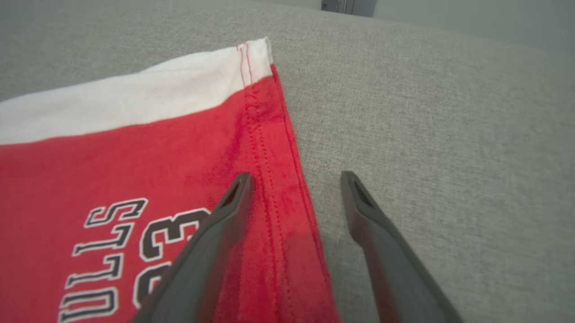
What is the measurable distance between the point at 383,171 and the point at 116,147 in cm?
13.6

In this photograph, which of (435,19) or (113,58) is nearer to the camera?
(113,58)

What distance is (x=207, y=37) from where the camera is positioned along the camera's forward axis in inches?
6.26

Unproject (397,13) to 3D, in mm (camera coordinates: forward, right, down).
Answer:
(370, 192, -253)

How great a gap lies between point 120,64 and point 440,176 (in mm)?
205

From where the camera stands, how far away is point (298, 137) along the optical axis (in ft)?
0.38

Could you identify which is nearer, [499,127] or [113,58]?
[499,127]

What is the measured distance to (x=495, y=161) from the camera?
105 millimetres

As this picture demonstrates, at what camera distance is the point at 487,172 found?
0.338 ft

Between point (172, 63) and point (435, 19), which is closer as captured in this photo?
point (172, 63)

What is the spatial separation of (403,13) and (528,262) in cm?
41.7

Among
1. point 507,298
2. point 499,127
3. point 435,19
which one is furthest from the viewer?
point 435,19

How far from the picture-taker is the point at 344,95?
13.0 centimetres

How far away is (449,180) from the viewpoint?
0.10m

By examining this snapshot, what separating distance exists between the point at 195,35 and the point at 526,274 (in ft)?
0.76

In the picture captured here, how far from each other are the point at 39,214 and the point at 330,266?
133 mm

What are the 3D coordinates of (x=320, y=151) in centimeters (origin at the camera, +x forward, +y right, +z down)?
(11.2, 1.8, -0.4)

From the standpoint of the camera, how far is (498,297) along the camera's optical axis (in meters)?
0.08

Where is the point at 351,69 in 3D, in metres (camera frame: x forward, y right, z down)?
(0.141, 0.042, -0.058)

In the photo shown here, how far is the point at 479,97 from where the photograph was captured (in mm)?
127

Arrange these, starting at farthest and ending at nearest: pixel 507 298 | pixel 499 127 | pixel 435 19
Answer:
pixel 435 19, pixel 499 127, pixel 507 298

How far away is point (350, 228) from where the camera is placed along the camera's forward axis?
9.1cm
